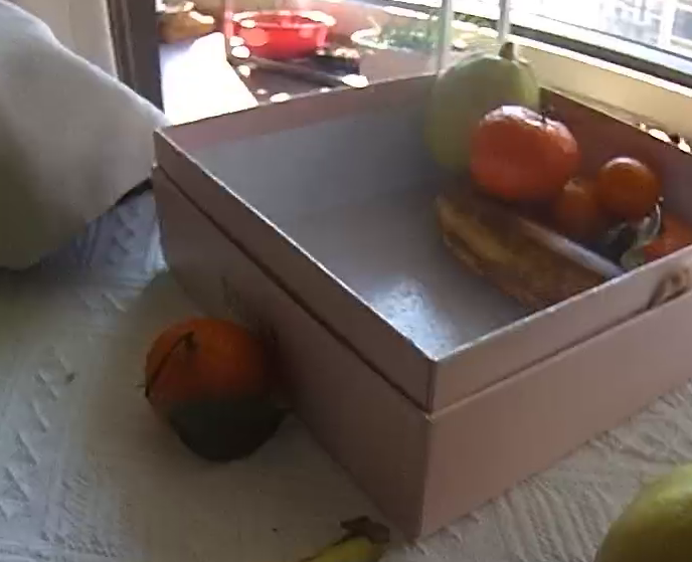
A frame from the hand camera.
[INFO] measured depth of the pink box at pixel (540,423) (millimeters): 221
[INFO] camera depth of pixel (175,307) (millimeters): 326
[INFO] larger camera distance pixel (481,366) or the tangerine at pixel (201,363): tangerine at pixel (201,363)
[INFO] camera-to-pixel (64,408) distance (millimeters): 270
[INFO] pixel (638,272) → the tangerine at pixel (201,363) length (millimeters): 141
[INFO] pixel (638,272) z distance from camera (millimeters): 221
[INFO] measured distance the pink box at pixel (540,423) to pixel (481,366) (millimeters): 43
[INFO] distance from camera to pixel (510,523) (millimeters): 222
